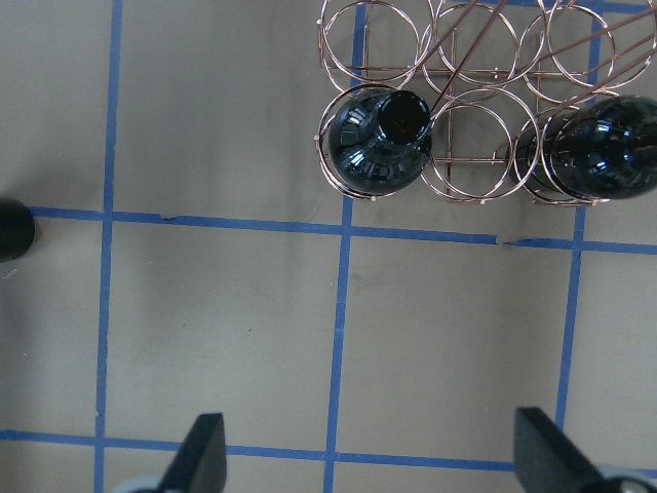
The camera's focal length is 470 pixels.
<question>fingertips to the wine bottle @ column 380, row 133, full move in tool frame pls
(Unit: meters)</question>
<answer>0.012 meters right, 0.107 meters up and 0.079 meters forward</answer>
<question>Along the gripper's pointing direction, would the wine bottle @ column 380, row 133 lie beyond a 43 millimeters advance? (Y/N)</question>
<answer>Y</answer>
